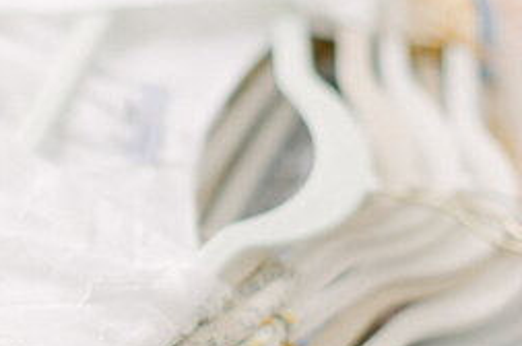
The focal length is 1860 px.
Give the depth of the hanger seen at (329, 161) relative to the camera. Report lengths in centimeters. Around 103.9 centimeters.
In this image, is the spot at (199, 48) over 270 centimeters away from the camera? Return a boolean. False
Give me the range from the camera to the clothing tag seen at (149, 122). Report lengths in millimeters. Around 1095 millimeters.
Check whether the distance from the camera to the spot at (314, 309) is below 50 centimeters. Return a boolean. False
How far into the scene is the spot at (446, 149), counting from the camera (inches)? Around 43.6 inches.
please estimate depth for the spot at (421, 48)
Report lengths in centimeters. Around 125.9 centimeters.
